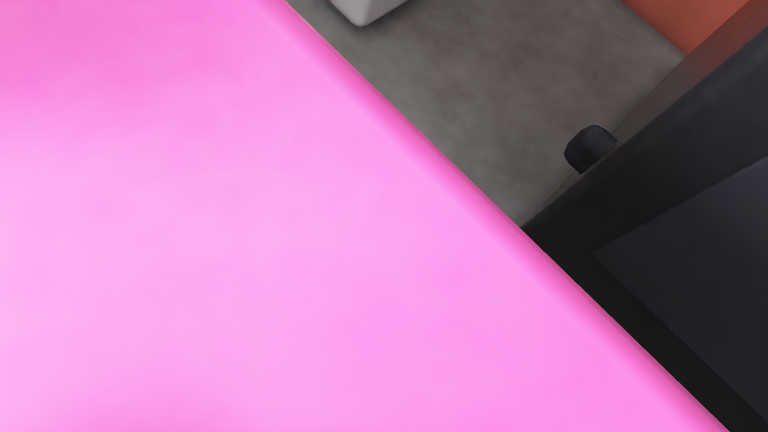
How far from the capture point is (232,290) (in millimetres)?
188

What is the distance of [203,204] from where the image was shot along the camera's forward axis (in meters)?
0.199

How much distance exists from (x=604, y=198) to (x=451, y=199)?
0.701 metres

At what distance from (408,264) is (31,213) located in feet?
0.481

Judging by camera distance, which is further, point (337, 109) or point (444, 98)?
point (444, 98)

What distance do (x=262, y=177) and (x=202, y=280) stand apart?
0.050m

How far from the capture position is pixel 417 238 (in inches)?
8.39

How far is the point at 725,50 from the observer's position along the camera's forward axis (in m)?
0.679

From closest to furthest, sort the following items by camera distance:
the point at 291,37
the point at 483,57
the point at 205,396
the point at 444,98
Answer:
the point at 205,396
the point at 291,37
the point at 444,98
the point at 483,57

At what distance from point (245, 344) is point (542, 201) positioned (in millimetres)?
1094

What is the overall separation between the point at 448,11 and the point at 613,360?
4.348 ft

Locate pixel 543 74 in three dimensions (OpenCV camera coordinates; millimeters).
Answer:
(439, -390, 1349)

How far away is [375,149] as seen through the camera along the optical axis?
22.6 centimetres

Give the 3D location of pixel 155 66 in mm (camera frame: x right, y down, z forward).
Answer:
(-103, -67, 220)

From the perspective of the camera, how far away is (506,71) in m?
1.326

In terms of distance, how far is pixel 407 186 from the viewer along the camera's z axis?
0.729 feet

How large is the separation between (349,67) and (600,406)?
0.194 meters

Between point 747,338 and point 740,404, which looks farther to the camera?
point 740,404

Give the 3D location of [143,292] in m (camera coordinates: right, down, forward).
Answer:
(-0.089, 0.028, 0.182)

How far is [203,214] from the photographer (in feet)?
0.649

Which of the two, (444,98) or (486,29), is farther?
(486,29)

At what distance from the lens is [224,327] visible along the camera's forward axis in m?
0.183

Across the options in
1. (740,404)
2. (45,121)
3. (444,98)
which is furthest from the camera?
(444,98)
